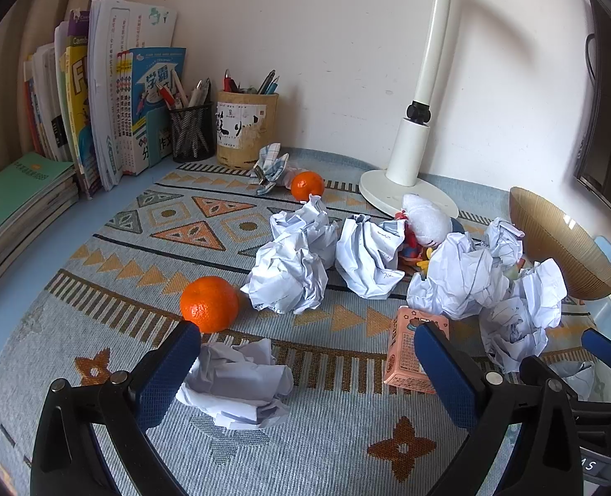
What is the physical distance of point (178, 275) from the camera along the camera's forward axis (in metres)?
0.181

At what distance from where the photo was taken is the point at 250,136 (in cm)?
32.0

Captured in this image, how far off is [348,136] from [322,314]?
0.315 metres

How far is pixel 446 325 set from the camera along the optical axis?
0.148 metres

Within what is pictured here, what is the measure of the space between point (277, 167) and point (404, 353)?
0.727 feet

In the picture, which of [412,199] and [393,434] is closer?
[393,434]

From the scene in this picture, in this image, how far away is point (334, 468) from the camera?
0.300ft

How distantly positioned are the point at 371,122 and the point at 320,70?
0.116 metres

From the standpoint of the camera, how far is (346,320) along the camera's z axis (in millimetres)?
169

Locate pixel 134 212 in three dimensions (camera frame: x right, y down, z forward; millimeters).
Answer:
(-193, -41, 241)

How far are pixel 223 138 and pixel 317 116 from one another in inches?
5.94

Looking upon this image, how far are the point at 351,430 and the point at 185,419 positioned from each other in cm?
8.8

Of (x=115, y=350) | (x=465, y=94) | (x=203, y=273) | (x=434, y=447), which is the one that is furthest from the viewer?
(x=465, y=94)

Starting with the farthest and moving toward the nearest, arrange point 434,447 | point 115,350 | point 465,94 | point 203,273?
point 465,94 > point 203,273 > point 115,350 > point 434,447

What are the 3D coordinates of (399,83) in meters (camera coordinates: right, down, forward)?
(0.143, -0.251, 0.313)

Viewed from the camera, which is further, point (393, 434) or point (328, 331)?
point (328, 331)

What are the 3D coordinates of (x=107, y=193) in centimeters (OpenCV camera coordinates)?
(-27.2, -7.6, 26.9)

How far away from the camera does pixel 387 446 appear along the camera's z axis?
0.101 metres

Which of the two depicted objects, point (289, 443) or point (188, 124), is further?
point (188, 124)

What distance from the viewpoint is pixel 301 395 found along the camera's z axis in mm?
124

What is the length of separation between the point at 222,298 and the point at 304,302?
50mm

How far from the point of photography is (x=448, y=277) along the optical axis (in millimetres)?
146

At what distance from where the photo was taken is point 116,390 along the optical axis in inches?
2.01
